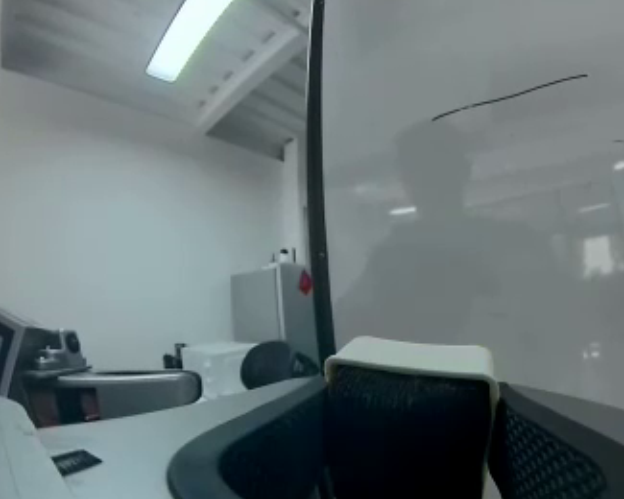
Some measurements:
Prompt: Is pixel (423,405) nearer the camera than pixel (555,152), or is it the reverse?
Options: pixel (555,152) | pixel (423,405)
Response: pixel (423,405)

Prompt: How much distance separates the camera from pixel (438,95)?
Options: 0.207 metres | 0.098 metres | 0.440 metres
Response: 0.207 metres

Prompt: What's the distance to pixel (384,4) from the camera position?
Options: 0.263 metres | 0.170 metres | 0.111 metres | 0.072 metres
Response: 0.263 metres

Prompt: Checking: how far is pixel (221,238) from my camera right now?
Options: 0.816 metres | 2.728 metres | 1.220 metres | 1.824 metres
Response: 2.728 metres

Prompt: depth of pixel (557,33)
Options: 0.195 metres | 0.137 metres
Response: 0.137 metres

